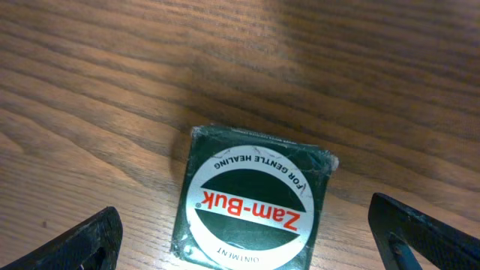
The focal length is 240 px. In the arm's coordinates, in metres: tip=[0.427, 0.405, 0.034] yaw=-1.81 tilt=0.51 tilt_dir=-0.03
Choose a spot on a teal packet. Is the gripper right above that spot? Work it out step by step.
Teal packet: at (257, 175)
Where the gripper would land: (240, 215)
Error right in the picture ~ 0.007 m
Error up in the picture ~ 0.018 m
Picture right, in the arm's axes = (cos(yaw), sin(yaw)) = (cos(-1.81), sin(-1.81)) = (-0.237, -0.972)
Picture up, in the arm's axes = (-sin(yaw), cos(yaw)) = (0.972, -0.237)
Move = error right * picture right + error up * picture up = 0.007 * (-0.237, -0.972) + 0.018 * (0.972, -0.237) = (0.016, -0.011) m
New position = tip + move = (0.427, 0.405) + (0.016, -0.011) = (0.443, 0.394) m
Length of the move = sqrt(0.016**2 + (-0.011)**2) = 0.019 m
Lined up (within 0.02 m)? 0.019 < 0.02, so yes
